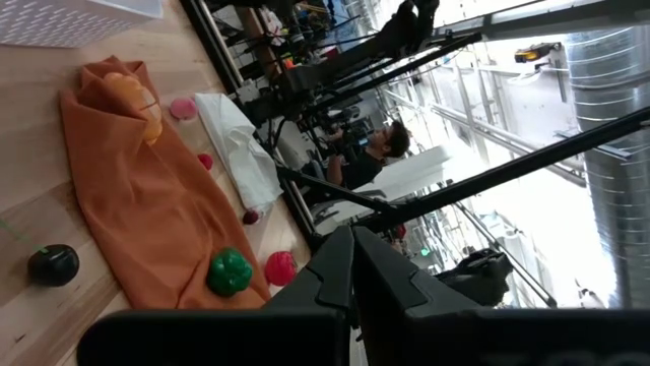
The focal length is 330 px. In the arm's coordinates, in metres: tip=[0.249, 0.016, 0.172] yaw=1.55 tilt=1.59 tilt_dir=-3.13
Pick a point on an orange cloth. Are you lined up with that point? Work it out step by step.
Orange cloth: pixel (160, 219)
Spot straight below the gripper: below the image
Offset right in the image ≈ -0.001 m
Offset up in the image ≈ 0.191 m
Image right, in the arm's axes = (cos(yaw), sin(yaw)) = (cos(1.55), sin(1.55)) = (0.021, 1.000)
Image up, in the arm's axes = (-sin(yaw), cos(yaw)) = (-1.000, 0.021)
Move = offset right × image right + offset up × image up = -0.001 × (0.021, 1.000) + 0.191 × (-1.000, 0.021) = (-0.191, 0.003) m
Goal = tip + move = (0.249, 0.016) + (-0.191, 0.003) = (0.058, 0.019) m
Distance to move = √((-0.191)² + 0.003²) = 0.191 m
Lined up (within 0.02 m)? 0.191 ≥ 0.02, so no
